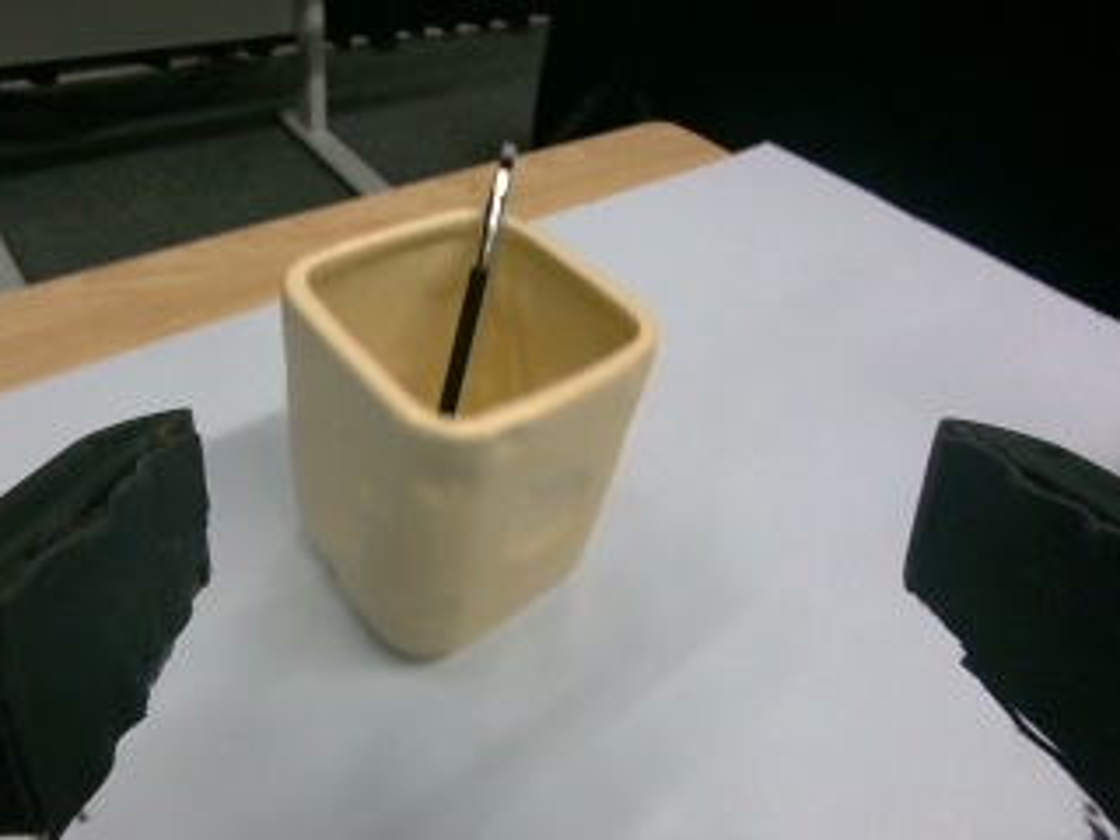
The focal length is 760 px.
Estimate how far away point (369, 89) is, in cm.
200.3
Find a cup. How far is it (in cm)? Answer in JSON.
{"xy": [474, 474], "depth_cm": 17.8}
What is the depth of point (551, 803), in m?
0.222
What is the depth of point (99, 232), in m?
1.427
